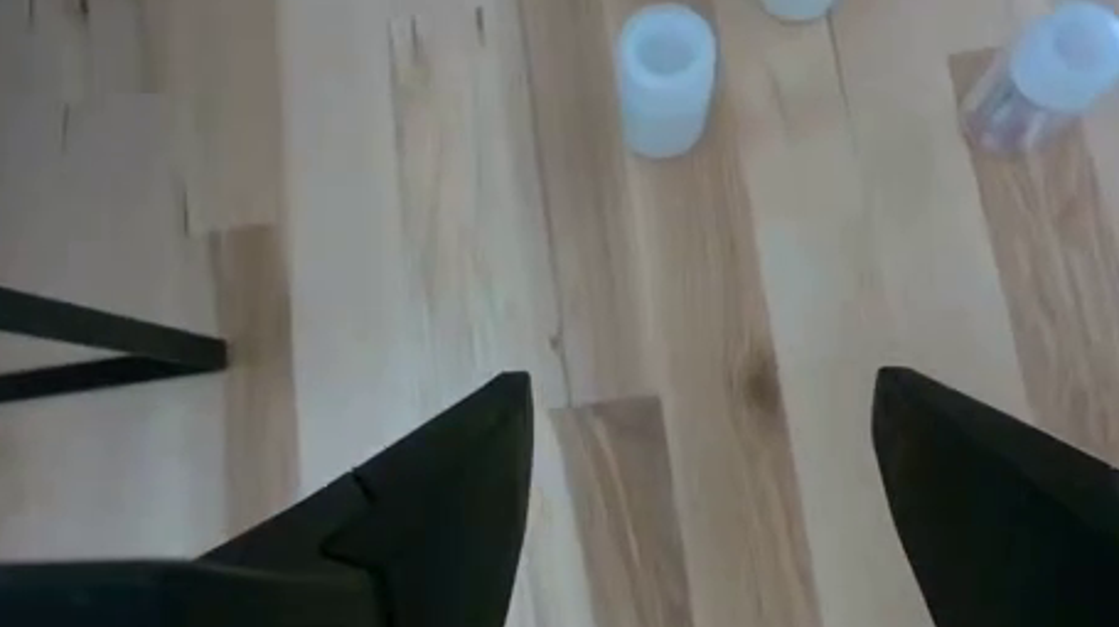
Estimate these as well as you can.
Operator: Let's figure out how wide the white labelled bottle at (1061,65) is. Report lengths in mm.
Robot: I'd estimate 33 millimeters.
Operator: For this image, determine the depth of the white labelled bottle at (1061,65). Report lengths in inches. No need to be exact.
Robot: The camera is 10 inches from the white labelled bottle at (1061,65).
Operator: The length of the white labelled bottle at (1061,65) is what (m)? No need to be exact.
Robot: Roughly 0.06 meters.
